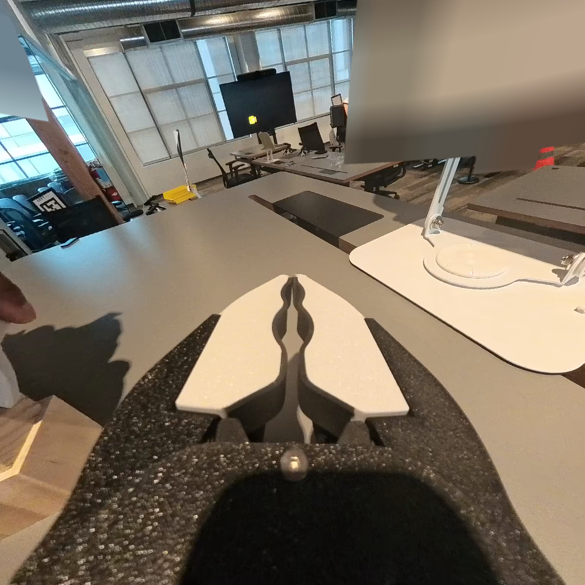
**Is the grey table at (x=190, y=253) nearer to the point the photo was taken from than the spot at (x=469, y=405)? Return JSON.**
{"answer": false}

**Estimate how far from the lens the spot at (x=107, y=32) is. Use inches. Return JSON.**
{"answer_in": 180.1}

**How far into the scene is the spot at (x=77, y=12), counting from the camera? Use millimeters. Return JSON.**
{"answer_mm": 3284}

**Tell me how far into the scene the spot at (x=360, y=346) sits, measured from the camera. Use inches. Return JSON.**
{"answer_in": 3.2}

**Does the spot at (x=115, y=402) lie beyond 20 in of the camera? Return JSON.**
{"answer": false}

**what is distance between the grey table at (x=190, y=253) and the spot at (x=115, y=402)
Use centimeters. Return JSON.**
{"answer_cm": 27.5}

